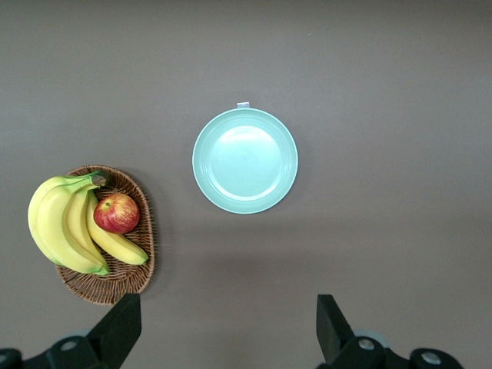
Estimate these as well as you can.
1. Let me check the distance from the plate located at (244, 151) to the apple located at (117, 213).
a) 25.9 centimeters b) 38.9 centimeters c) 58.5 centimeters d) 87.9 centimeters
a) 25.9 centimeters
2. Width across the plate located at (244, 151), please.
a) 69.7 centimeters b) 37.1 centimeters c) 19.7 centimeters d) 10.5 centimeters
c) 19.7 centimeters
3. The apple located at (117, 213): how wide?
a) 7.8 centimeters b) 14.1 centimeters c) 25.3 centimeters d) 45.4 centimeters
a) 7.8 centimeters
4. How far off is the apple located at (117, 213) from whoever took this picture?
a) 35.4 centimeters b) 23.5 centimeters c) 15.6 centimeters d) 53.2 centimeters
d) 53.2 centimeters
